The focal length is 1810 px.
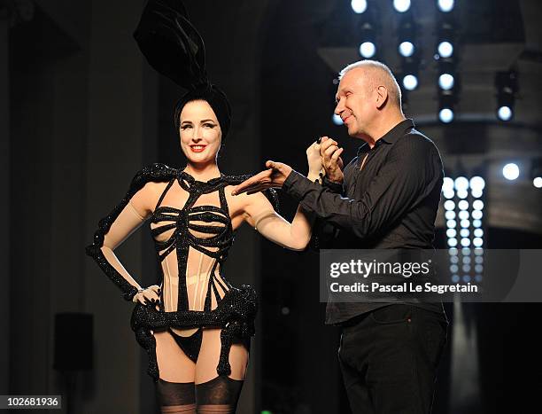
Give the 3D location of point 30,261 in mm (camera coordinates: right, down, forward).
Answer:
(-1586, 362, 11953)

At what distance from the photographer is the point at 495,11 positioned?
44.5ft

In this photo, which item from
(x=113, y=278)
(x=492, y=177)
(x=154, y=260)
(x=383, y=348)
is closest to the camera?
(x=383, y=348)

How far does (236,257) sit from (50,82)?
2.41m

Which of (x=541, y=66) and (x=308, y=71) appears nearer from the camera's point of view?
(x=541, y=66)

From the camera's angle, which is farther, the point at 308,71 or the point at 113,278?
the point at 308,71

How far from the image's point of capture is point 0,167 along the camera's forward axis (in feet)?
31.2

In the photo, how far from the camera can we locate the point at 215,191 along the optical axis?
628 cm

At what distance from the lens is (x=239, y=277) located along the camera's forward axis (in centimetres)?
1360

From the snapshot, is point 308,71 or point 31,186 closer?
point 31,186

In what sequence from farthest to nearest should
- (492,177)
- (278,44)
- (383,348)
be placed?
1. (278,44)
2. (492,177)
3. (383,348)

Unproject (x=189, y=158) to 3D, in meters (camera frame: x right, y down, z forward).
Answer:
(-0.29, -0.17, 6.33)

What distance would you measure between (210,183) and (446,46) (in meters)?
6.68

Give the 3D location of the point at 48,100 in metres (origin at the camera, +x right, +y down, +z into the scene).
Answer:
(-1.47, -0.70, 11.97)

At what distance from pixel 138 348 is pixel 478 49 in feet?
12.3

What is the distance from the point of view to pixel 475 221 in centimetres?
1359

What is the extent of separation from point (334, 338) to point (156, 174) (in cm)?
1147

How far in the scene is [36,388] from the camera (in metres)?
11.9

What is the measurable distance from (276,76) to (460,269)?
5.48 m

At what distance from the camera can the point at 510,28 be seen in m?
13.5

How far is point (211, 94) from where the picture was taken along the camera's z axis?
6391 mm

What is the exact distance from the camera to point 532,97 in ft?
43.7

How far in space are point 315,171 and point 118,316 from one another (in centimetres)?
562
